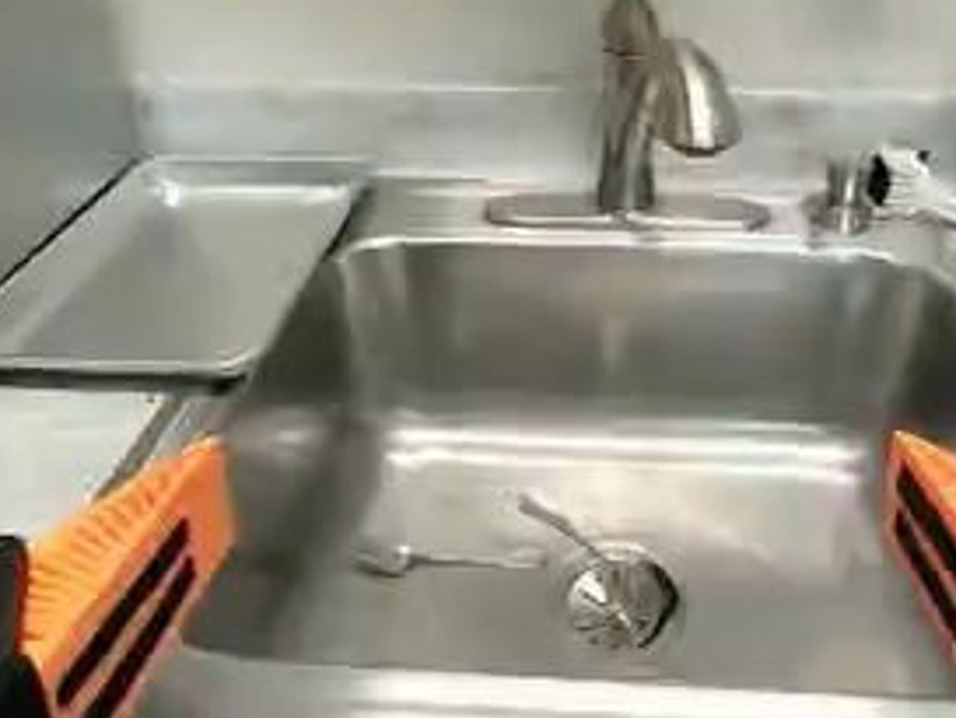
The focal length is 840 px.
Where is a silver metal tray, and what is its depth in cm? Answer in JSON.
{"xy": [180, 271], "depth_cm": 69.5}
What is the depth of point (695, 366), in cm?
77.8
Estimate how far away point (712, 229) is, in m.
0.751
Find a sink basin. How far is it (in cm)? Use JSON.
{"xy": [702, 401], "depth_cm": 78.9}
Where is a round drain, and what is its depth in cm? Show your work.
Position in the image: (625, 600)
Edges: (584, 563), (656, 635)
Span in the image = √((656 - 584)² + (635 - 563)²) = 102 px
Real span ≈ 8.1 cm
Depth = focal length · real span / span in the image = 840 · 8.1 / 102 = 66.7 cm
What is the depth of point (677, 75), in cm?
52.3
